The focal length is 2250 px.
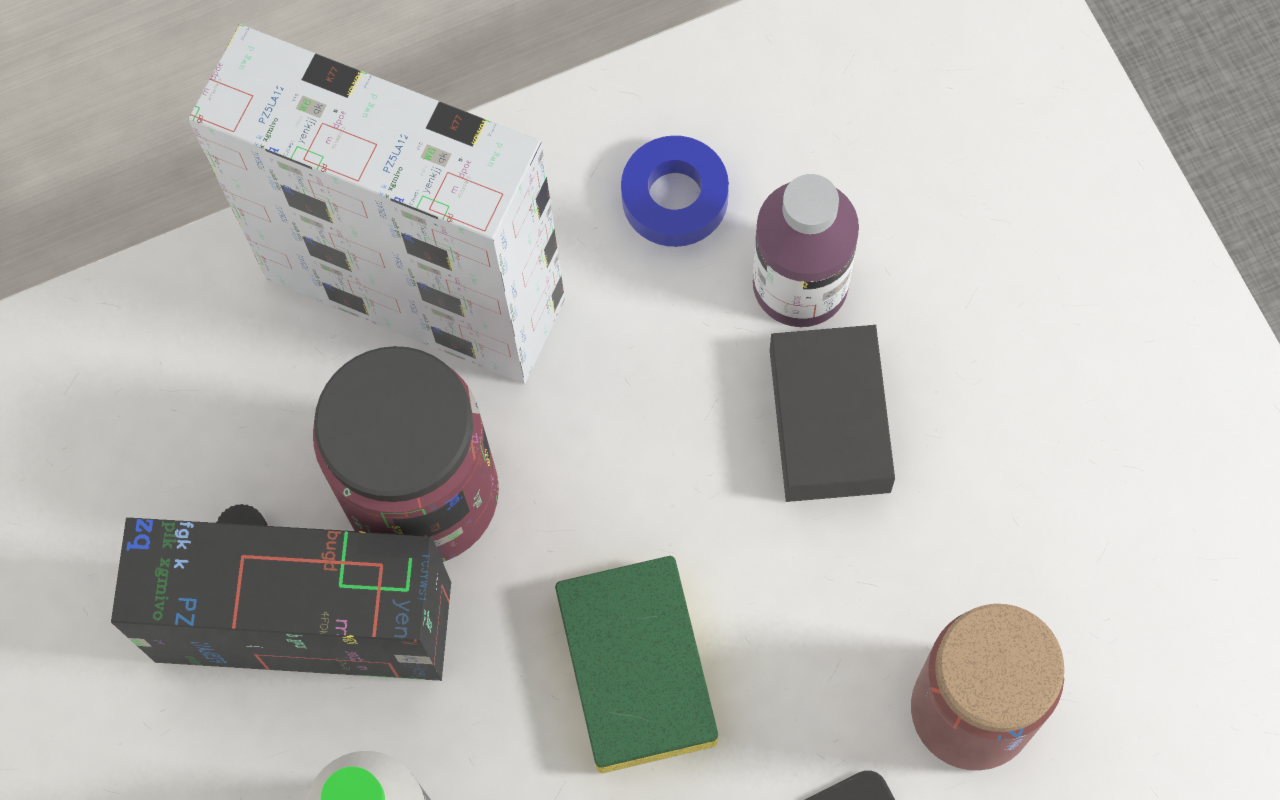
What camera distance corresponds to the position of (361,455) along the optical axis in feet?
3.81

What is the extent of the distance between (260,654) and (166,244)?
27.4 cm

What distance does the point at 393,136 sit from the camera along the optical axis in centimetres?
112.5

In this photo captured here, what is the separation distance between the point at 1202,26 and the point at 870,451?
1327mm

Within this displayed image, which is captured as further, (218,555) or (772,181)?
(772,181)

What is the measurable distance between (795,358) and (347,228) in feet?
0.89

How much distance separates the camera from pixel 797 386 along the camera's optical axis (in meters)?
1.28

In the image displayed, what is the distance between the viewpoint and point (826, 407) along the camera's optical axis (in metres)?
1.28

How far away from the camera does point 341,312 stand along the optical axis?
4.377 ft

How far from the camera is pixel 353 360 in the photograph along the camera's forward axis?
1176 mm

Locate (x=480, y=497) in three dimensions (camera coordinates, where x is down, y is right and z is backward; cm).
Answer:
(5.3, -8.7, -123.2)

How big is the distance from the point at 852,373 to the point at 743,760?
0.23m

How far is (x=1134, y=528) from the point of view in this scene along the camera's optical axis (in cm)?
128.2

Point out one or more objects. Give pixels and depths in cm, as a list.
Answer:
- jar (406, 448): 116.0 cm

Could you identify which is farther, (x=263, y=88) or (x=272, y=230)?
(x=272, y=230)

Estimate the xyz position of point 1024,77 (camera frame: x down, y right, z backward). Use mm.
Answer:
(-196, 234, -1373)

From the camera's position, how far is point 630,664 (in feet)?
4.06

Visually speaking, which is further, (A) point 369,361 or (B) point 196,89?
(B) point 196,89
